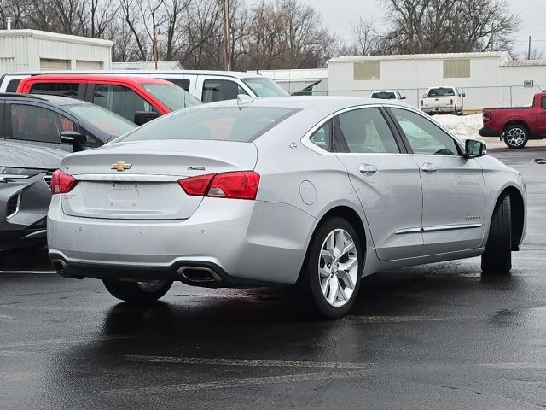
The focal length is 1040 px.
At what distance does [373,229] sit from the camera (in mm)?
7289

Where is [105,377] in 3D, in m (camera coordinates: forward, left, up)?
(5.44, 0.87, -0.90)

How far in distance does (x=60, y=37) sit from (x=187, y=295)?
3433cm

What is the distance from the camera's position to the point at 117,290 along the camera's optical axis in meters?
7.64

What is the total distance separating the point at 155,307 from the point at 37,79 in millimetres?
9841

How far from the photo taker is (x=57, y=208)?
6824 mm

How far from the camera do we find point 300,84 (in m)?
70.5

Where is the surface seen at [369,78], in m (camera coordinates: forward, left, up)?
(65.31, -6.06, 7.92)

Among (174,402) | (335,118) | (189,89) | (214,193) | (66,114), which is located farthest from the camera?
(189,89)

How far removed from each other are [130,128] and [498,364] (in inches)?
278

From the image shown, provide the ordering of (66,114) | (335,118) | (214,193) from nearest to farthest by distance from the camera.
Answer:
1. (214,193)
2. (335,118)
3. (66,114)

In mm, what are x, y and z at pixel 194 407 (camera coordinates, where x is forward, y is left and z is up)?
(4832, 361, -938)

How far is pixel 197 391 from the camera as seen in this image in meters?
5.13

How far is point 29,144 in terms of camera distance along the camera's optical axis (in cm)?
1115

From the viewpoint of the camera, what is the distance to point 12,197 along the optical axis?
9.57 meters

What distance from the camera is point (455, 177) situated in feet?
27.0

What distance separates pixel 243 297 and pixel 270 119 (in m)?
1.57

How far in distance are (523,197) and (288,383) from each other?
179 inches

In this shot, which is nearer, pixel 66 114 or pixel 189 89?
pixel 66 114

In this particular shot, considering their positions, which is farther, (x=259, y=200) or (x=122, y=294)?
(x=122, y=294)

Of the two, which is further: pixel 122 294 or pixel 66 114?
pixel 66 114

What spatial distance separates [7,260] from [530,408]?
22.4 feet

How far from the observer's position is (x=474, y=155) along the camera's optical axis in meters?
8.42
